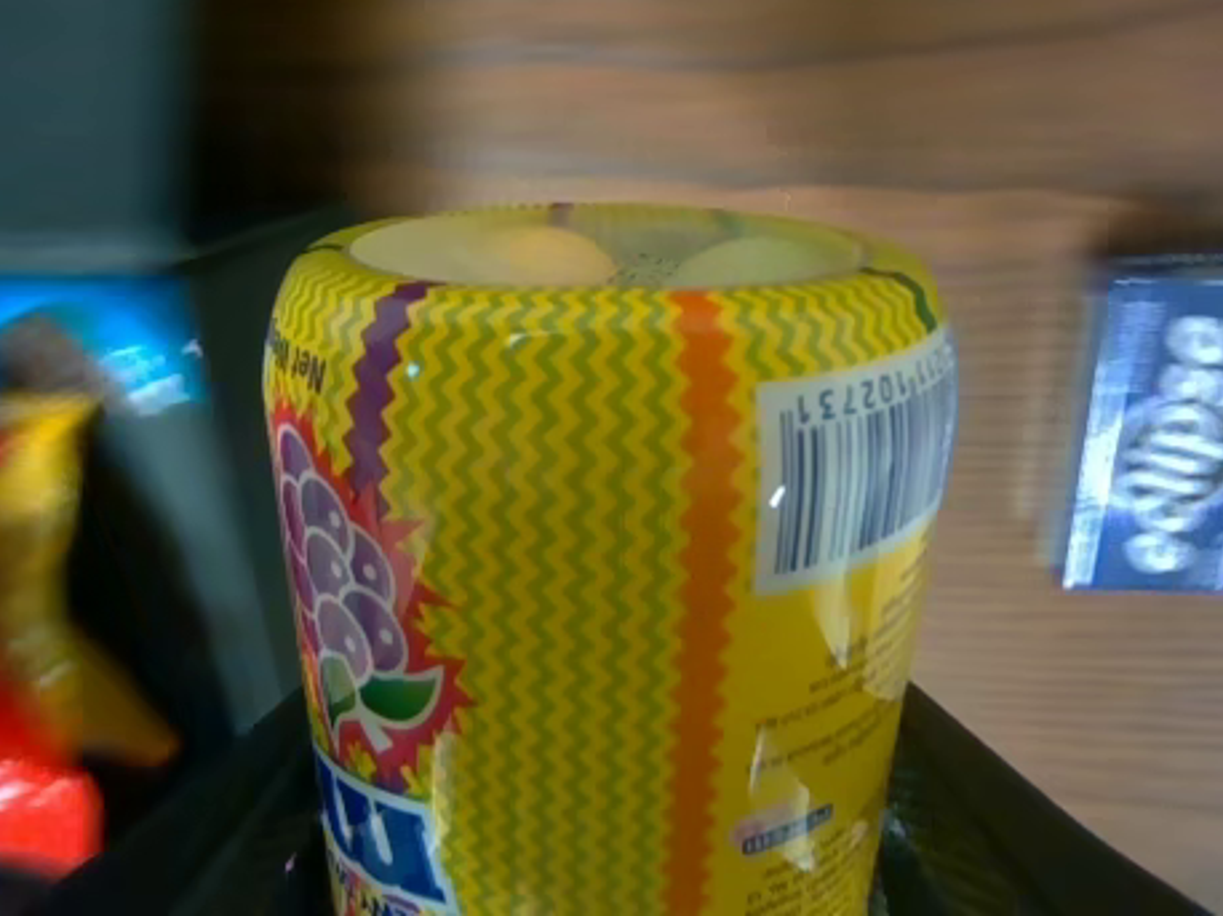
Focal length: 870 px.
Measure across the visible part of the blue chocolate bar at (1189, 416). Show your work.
Physical size ≈ 7.6 cm
Edge pixels: (1165, 589), (1212, 256)
Apparent size = √((1212 - 1165)² + (589 - 256)²) = 336 px
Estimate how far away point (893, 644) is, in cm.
6.9
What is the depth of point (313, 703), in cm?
7.2
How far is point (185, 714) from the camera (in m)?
0.233
